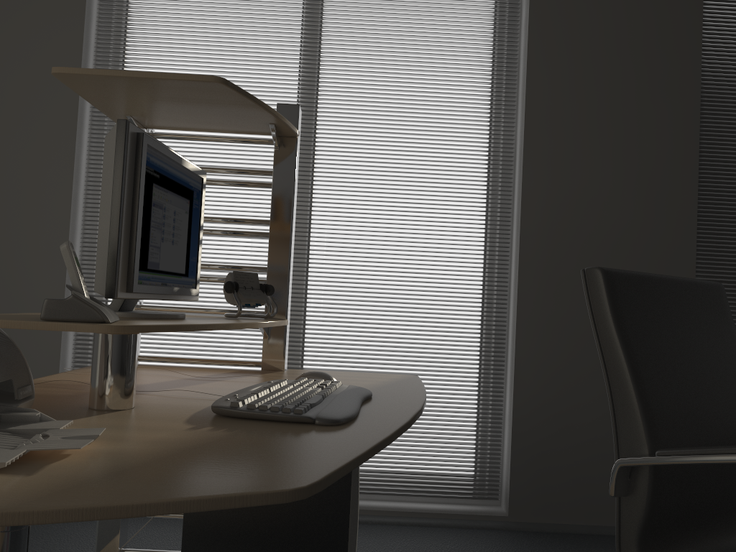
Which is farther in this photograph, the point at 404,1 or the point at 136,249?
the point at 404,1

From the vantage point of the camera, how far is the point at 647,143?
2.89m

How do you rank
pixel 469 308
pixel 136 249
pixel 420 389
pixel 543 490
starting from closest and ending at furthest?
pixel 136 249, pixel 420 389, pixel 543 490, pixel 469 308

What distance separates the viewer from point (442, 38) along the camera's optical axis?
117 inches

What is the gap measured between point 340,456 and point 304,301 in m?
2.02

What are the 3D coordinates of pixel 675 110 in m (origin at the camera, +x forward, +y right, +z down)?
(2.90, 1.40, -0.75)

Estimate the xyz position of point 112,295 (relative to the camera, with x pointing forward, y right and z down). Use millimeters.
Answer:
(1312, -526, 41)

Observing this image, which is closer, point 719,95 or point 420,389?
point 420,389

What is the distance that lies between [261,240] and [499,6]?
1.60 metres

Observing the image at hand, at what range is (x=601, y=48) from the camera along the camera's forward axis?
9.52 ft

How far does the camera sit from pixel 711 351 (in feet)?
4.51

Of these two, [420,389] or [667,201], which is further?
[667,201]

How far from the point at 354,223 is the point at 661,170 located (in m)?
1.42

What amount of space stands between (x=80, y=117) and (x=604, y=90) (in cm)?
237

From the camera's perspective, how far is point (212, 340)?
300cm

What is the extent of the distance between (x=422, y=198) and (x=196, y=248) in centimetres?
151

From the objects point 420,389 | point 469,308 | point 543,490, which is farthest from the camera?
point 469,308

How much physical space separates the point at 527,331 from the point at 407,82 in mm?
1260

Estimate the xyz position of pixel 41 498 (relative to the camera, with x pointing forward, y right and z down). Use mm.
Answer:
(658, -337, 230)

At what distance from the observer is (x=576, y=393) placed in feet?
9.28

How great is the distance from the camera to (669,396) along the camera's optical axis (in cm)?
122

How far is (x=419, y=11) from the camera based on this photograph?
9.77 ft

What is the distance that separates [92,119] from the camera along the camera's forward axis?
292 cm
